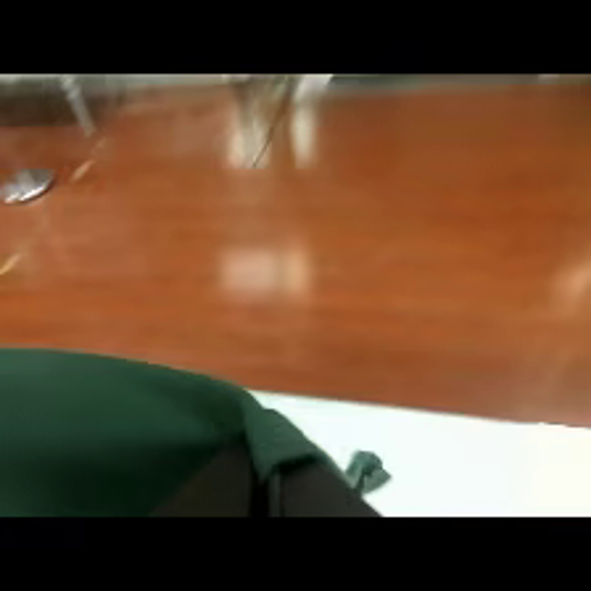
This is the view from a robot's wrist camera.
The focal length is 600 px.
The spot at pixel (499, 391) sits 31.2 inches from the camera.
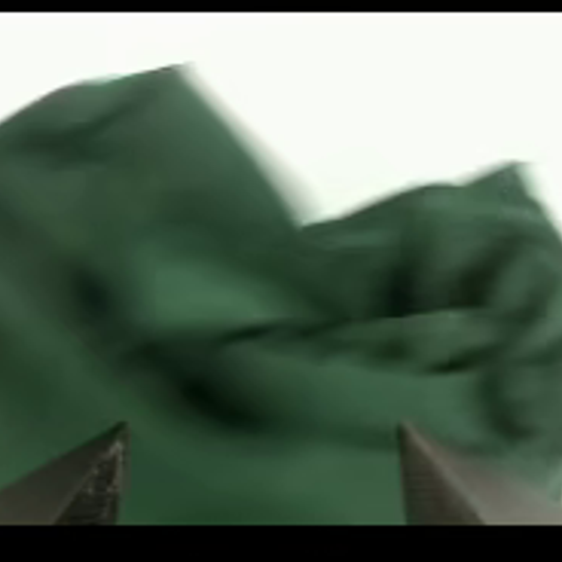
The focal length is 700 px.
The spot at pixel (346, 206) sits 12.7 inches from the camera.
